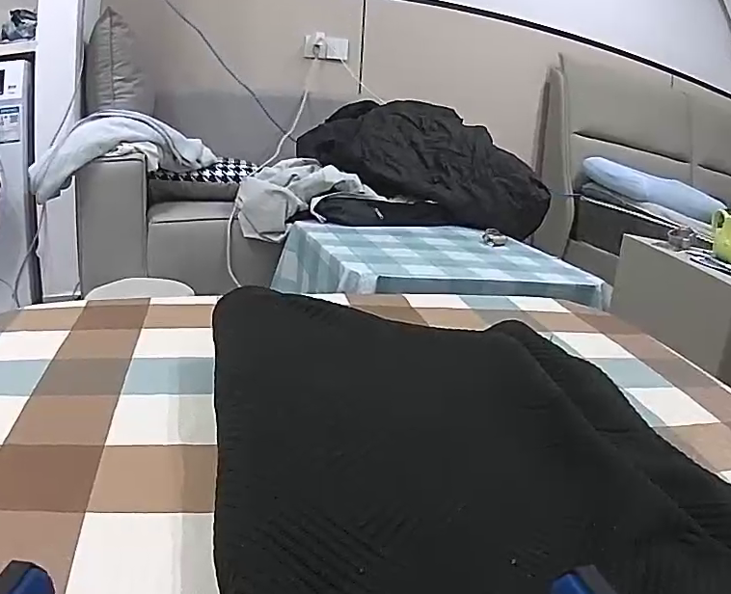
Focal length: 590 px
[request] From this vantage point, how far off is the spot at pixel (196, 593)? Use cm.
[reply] 22.7cm
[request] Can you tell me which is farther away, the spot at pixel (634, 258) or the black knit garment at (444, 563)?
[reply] the spot at pixel (634, 258)
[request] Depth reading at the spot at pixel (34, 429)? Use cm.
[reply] 33.9cm
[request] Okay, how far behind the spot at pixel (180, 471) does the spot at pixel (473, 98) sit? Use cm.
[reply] 248.0cm
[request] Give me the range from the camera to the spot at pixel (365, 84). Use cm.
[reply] 263.1cm
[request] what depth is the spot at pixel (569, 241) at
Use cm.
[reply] 295.3cm
